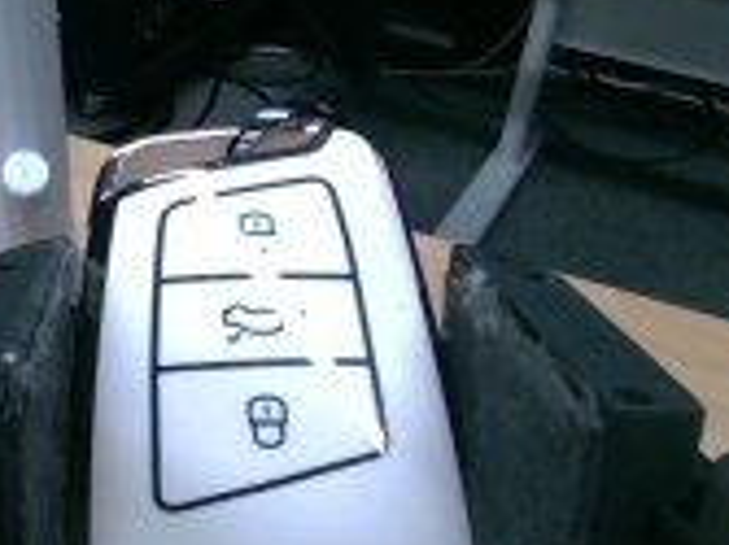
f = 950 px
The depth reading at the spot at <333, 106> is 1.99 m.
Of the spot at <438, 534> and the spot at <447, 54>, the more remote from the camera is the spot at <447, 54>.
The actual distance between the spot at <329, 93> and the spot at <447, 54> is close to 0.32 m.
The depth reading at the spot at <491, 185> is 1.76 m.
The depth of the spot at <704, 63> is 1.64 m.
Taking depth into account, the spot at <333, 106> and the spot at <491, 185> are 0.41 m apart.
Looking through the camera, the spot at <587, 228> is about 1.75 m away.
